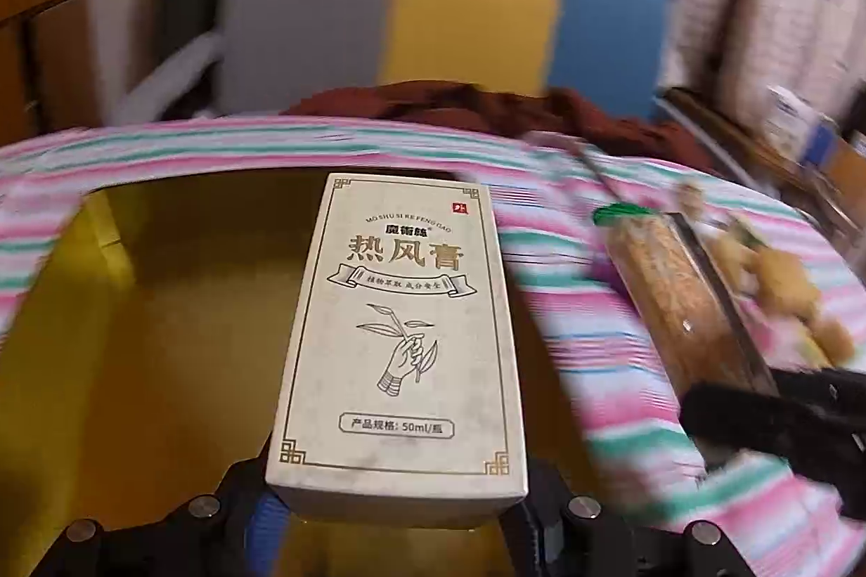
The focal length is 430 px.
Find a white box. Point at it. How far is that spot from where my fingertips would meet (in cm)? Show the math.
Where the fingertips would meet: at (391, 420), depth ≈ 13.1 cm
White box: at (400, 418), depth ≈ 8.6 cm
Ahead = object depth - fingertip depth = 8.6 - 13.1 = -4.5 cm
Right of the fingertips ≈ 0.2 cm
Down from the fingertips ≈ -1.2 cm
Straight-line distance = √(ahead² + right² + down²) = √((-4.5)² + 0.2² + (-1.2)²) = 4.7 cm
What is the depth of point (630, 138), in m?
0.615
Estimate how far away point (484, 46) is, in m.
0.835
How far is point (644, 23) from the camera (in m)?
0.809
